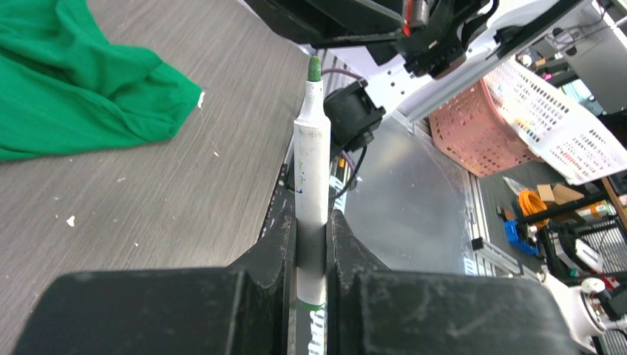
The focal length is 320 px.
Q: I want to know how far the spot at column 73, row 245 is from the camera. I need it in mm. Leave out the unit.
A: 303
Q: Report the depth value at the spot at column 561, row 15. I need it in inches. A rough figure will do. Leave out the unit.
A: 15
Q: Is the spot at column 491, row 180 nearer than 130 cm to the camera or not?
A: No.
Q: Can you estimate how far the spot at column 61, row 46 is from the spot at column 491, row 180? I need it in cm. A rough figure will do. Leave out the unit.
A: 362
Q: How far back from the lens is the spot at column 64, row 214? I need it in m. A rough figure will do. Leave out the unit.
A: 0.31
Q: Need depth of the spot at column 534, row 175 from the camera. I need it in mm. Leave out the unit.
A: 4180
